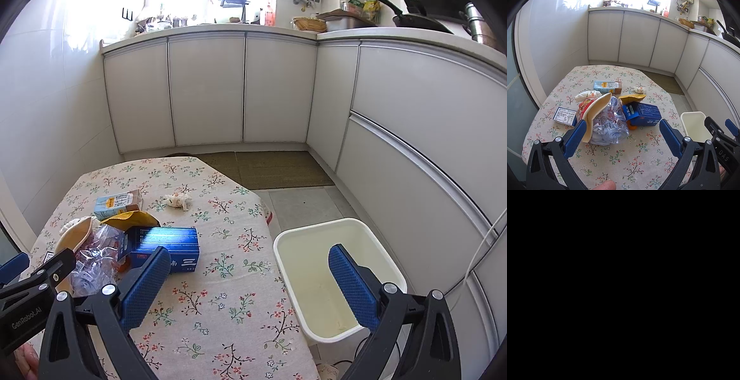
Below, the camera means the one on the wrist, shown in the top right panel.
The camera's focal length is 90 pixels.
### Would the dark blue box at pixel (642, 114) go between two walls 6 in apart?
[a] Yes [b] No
a

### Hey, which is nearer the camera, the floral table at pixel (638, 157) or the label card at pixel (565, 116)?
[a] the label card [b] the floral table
b

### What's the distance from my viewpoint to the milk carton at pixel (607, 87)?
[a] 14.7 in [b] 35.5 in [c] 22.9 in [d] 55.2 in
a

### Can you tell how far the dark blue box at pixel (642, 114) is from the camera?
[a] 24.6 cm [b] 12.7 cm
a

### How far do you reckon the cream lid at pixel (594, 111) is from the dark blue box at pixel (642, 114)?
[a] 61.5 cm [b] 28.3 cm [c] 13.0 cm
c

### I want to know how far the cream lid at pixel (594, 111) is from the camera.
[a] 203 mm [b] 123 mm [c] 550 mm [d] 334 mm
a

